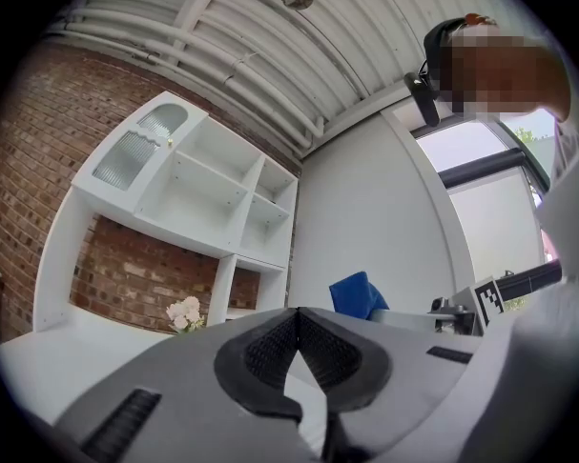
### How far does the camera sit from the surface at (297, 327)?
roughly 9.7 centimeters

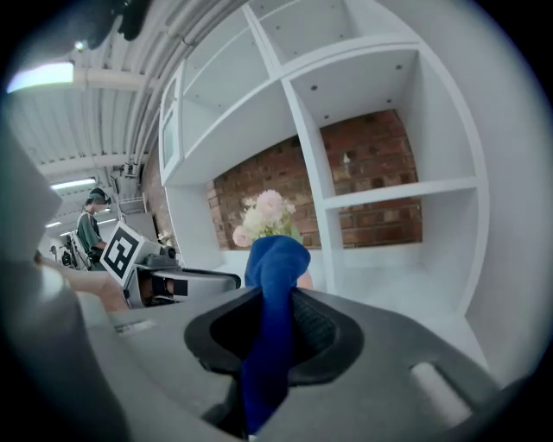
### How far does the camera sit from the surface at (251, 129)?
roughly 33.8 centimeters

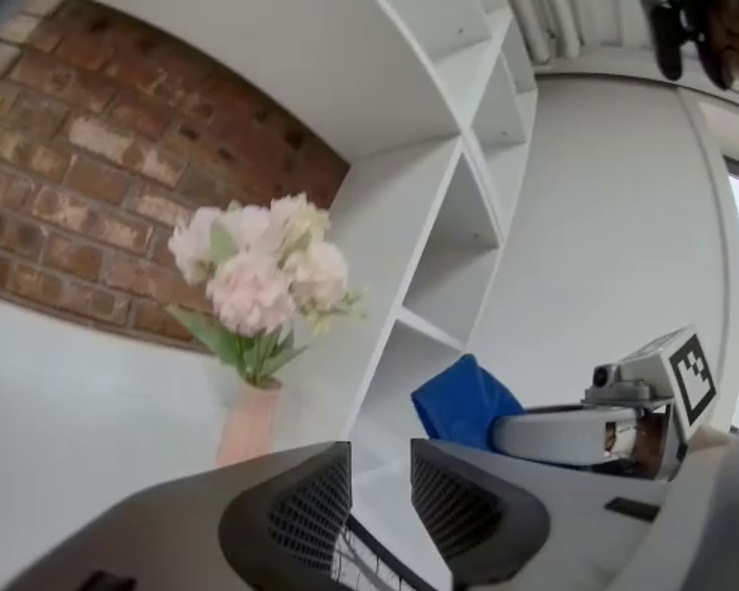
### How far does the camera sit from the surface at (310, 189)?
roughly 46.5 centimeters

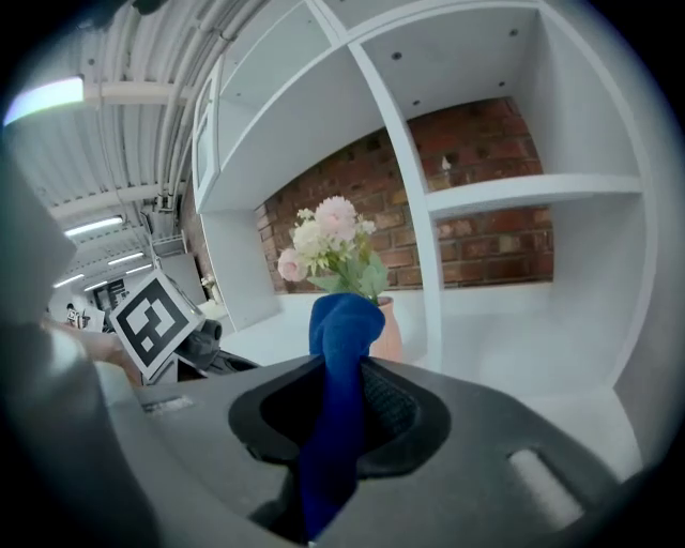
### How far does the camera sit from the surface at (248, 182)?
roughly 42.6 centimeters

